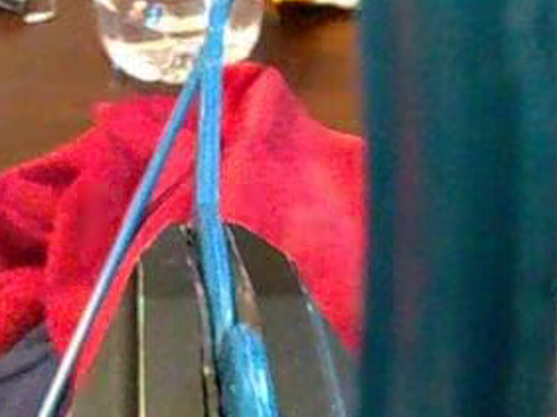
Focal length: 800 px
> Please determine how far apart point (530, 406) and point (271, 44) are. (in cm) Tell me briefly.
Measured in 3D, the distance from point (530, 406) to point (271, 44) is 37 cm.
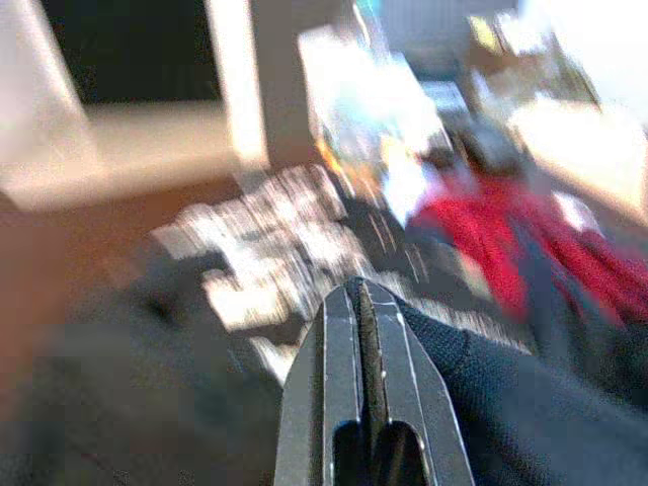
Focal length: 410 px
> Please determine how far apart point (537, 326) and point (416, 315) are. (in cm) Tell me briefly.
Measured in 3D, the distance from point (537, 326) to point (416, 315) is 19 cm.
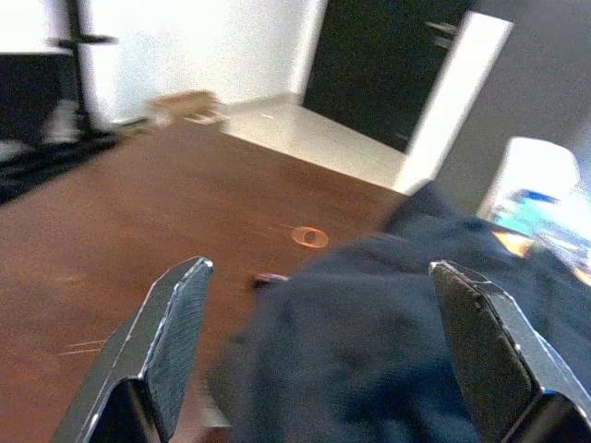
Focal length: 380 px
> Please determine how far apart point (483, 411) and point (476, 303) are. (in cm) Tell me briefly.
Measured in 3D, the distance from point (483, 411) to point (476, 303) is 2 cm.
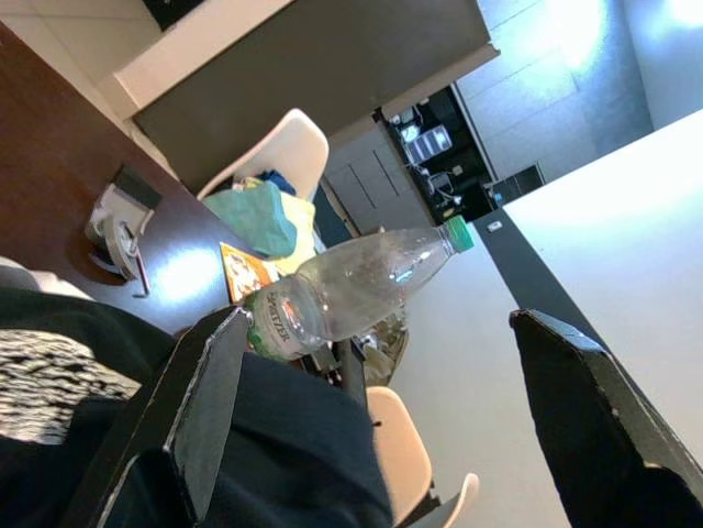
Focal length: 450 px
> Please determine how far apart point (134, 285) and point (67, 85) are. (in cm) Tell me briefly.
Measured in 3D, the distance from point (134, 285) to point (67, 85) is 20 cm.
